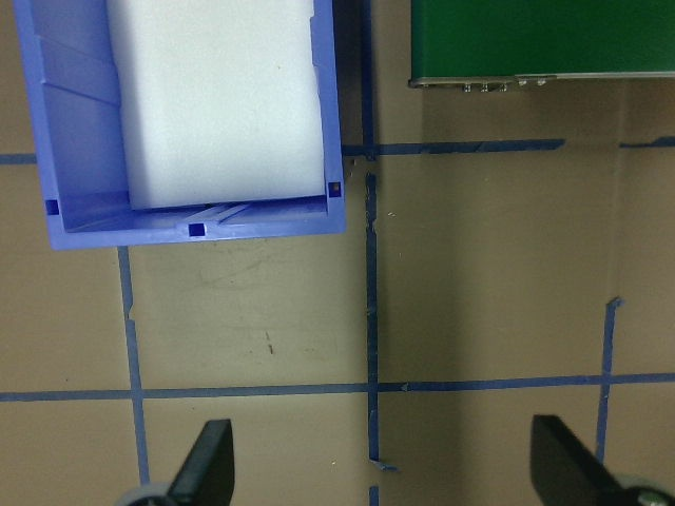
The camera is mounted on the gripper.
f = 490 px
the spot at pixel x=350, y=254 camera range: 18.7 inches
camera-to-spot at pixel x=209, y=40 distance: 16.5 inches
depth at the spot at pixel x=424, y=150: 17.9 inches
estimated depth of the spot at pixel x=206, y=389: 19.8 inches
distance from camera to the spot at pixel x=526, y=180: 18.1 inches
measured depth of the spot at pixel x=564, y=213: 18.4 inches
